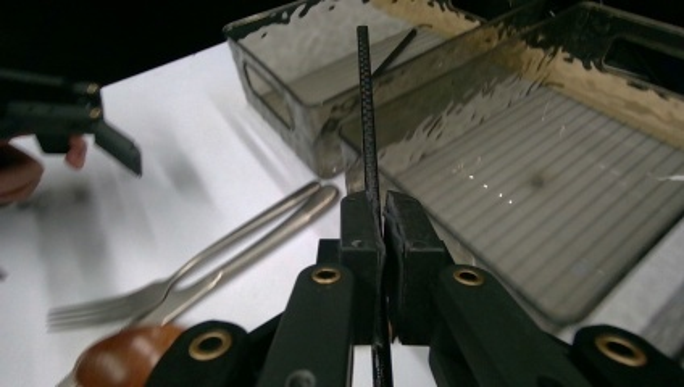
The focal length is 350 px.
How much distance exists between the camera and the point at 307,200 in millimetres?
271

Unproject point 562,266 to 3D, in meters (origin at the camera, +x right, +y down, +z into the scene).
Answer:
(0.139, 0.047, 0.220)

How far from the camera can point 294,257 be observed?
0.805ft

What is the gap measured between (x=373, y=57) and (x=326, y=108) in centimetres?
20.3

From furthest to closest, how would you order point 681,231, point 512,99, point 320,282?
point 512,99
point 681,231
point 320,282

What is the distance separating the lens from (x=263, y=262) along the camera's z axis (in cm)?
24.5

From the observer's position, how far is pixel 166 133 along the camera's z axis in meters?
0.35

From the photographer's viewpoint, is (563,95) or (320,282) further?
(563,95)

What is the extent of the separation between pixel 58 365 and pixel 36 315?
4.7 centimetres

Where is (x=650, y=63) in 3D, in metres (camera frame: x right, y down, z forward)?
(0.247, -0.104, 0.278)

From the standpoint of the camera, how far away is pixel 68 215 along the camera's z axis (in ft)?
0.96

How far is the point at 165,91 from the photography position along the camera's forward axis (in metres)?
0.40

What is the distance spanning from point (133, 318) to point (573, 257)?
0.29 meters

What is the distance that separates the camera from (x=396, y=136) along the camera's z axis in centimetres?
25.2

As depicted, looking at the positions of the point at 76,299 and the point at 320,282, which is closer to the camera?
the point at 320,282

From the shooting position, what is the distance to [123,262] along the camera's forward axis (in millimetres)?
258

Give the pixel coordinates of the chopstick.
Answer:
(365, 104)

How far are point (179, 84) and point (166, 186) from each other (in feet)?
0.54
